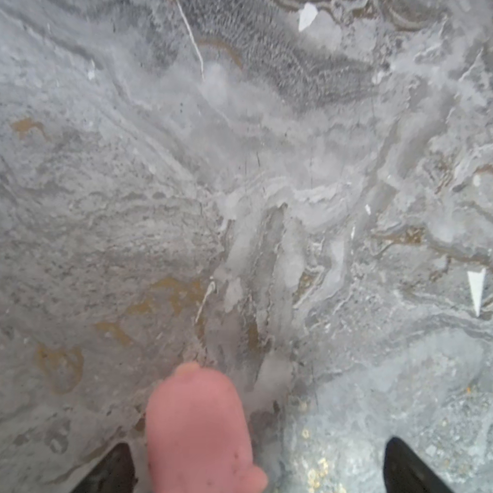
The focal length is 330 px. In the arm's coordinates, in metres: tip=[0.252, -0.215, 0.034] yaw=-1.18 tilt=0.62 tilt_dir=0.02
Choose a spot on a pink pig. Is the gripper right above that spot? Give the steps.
Pink pig: pixel (207, 478)
Going straight down, the gripper lands at: (257, 451)
Gap right in the picture ≈ -0.015 m
Gap up in the picture ≈ -0.005 m
Picture right, in the arm's axes = (cos(yaw), sin(yaw)) = (cos(-1.18), sin(-1.18)) = (0.381, -0.925)
Picture up, in the arm's axes = (-sin(yaw), cos(yaw)) = (0.925, 0.381)
Move = gap right × picture right + gap up × picture up = -0.015 × (0.381, -0.925) + (-0.005) × (0.925, 0.381) = (-0.010, 0.012) m
Goal = tip + move = (0.252, -0.215) + (-0.010, 0.012) = (0.242, -0.203) m
Distance to move = √((-0.010)² + 0.012²) = 0.016 m
Lined up (within 0.02 m)? 0.016 < 0.02, so yes
